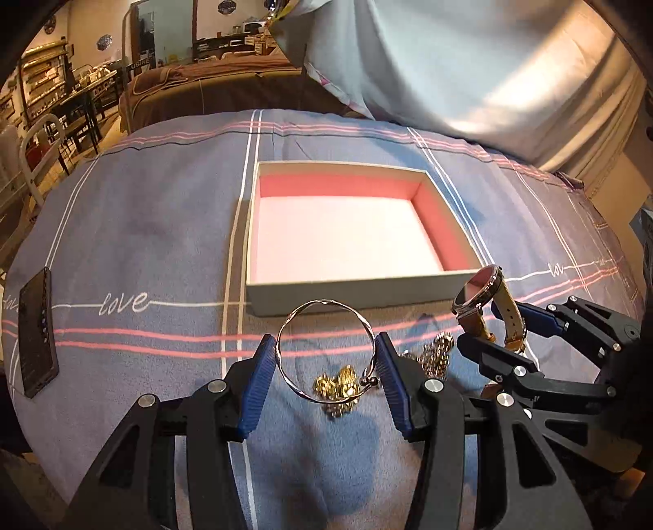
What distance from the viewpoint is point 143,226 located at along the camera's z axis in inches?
8.88

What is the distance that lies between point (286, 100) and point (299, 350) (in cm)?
110.0

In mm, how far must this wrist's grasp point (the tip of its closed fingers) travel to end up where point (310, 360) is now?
64

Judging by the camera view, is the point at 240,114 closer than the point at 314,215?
No

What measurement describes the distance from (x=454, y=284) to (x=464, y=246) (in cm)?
4.4

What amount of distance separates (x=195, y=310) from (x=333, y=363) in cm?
12.3

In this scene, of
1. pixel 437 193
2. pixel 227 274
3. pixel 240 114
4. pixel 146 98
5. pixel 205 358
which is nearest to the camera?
pixel 205 358

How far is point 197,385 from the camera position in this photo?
0.512ft

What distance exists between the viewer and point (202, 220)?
0.793 ft

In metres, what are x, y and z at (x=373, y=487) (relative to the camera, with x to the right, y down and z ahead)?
(0.033, 0.152, 0.128)

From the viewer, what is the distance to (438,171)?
0.371 metres

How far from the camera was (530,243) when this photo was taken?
1.059ft

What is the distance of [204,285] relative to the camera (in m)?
0.203

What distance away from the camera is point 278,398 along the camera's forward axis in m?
0.163

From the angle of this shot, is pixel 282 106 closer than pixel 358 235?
No

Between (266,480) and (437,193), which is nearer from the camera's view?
(266,480)

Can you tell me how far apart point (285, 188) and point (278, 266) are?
0.323ft

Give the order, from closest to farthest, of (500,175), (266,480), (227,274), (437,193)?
(266,480)
(227,274)
(437,193)
(500,175)

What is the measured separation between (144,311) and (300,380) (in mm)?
148

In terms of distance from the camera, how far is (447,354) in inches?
7.85

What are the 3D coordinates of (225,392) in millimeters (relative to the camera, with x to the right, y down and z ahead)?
(-33, 38, 70)

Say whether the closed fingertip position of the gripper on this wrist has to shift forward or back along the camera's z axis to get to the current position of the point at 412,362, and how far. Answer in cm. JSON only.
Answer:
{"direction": "back", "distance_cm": 3.7}

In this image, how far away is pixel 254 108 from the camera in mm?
877

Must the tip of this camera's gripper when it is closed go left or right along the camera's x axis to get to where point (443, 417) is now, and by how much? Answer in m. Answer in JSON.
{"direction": "right", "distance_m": 0.035}

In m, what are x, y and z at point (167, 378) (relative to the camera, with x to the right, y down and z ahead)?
(-0.123, 0.081, 0.152)

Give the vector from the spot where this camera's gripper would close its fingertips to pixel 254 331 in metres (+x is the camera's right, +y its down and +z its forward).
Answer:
(-0.057, 0.011, 0.058)

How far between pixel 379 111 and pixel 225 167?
42.7 cm
